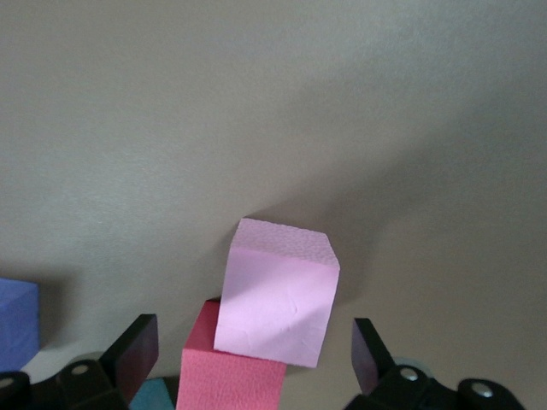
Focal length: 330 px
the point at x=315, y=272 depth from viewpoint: 17 centimeters
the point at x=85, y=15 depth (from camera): 20 centimeters
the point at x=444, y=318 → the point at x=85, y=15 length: 32 centimeters
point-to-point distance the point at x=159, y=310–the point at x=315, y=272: 14 centimeters
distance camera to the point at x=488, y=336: 25 centimeters
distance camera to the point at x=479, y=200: 23 centimeters
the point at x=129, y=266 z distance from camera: 24 centimeters
